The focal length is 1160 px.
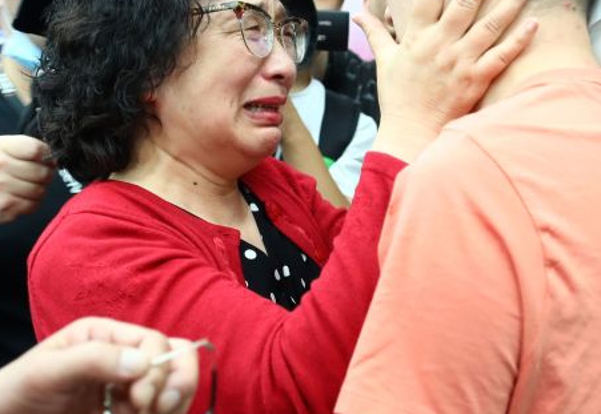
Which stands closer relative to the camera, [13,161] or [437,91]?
[437,91]

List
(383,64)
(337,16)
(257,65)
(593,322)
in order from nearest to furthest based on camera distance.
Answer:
(593,322) < (383,64) < (257,65) < (337,16)

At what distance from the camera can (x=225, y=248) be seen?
1524mm

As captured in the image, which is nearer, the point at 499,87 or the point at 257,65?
the point at 499,87

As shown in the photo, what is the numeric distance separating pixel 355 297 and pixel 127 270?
10.9 inches

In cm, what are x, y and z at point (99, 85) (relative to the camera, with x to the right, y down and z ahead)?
(-28, -17, 157)

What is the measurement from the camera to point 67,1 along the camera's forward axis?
166 centimetres

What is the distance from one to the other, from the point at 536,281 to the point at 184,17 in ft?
2.23

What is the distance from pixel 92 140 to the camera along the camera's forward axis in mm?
1579

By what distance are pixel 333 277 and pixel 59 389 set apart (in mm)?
484

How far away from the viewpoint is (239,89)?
5.24 feet

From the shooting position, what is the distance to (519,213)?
1131 mm

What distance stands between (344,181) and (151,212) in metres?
1.19

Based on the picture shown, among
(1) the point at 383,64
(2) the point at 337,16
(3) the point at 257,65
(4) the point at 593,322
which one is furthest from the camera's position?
(2) the point at 337,16

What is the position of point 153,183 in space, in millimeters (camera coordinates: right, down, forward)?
(-200, -33, 1571)

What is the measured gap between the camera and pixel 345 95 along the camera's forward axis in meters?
3.27

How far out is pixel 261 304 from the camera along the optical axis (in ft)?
4.51

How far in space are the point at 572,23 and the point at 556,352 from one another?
1.27 feet

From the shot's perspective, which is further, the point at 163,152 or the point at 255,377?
the point at 163,152

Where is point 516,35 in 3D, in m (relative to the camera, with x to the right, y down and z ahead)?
(0.23, -0.19, 1.26)

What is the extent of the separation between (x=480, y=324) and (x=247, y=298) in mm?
348

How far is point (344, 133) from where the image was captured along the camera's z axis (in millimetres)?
2808

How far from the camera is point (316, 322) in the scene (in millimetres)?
1289
